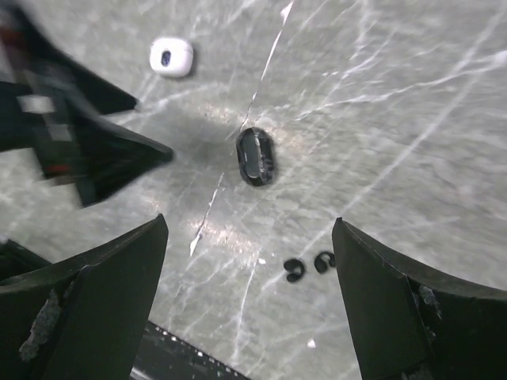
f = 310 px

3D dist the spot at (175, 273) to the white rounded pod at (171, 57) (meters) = 0.265
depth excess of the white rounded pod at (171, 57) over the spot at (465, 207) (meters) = 0.055
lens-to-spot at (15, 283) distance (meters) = 0.075
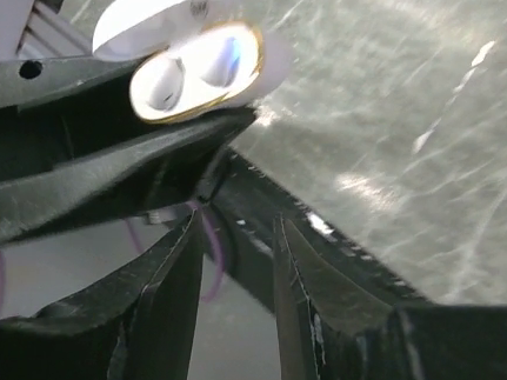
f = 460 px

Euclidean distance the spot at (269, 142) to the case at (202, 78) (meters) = 0.346
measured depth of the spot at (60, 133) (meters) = 0.201
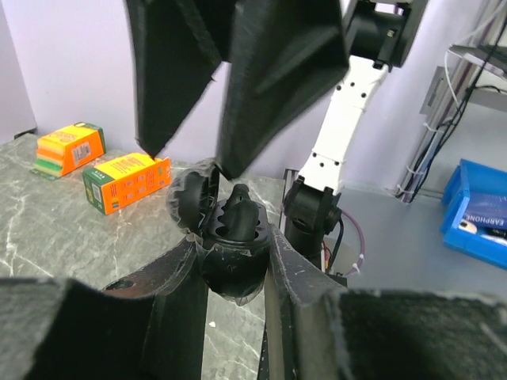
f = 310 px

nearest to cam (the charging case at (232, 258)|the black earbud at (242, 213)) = charging case
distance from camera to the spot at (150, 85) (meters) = 0.151
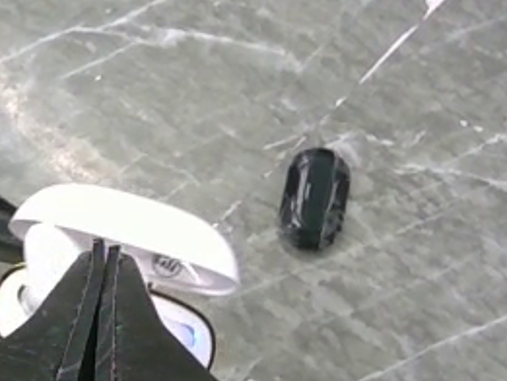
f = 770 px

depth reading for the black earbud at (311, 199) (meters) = 0.483
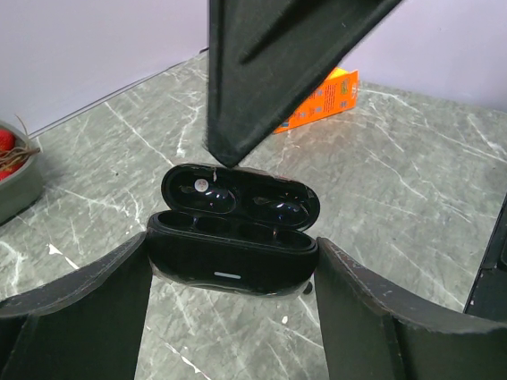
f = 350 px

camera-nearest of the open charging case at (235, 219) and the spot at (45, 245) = open charging case at (235, 219)
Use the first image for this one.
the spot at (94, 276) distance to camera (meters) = 0.086
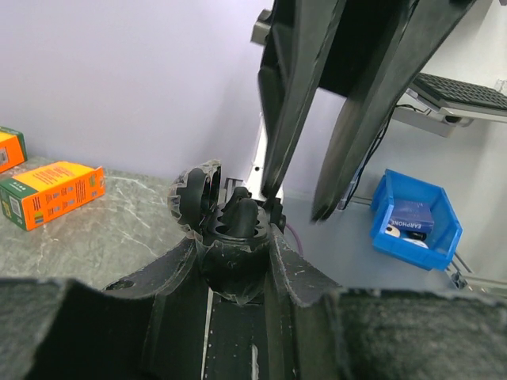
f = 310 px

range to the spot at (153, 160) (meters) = 0.787
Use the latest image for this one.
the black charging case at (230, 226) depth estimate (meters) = 0.124
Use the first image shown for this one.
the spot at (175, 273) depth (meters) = 0.389
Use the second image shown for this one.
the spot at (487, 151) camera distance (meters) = 0.392
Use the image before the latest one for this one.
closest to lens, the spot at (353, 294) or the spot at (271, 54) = spot at (353, 294)
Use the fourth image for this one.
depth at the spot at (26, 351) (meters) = 0.093
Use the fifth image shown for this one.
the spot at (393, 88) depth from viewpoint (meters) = 0.672
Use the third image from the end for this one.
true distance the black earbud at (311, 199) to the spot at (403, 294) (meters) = 0.087
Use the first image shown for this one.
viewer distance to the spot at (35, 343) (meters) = 0.065
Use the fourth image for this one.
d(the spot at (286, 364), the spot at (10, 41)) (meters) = 0.277
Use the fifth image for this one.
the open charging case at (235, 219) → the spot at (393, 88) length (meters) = 0.636
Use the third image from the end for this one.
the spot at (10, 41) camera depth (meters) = 0.498
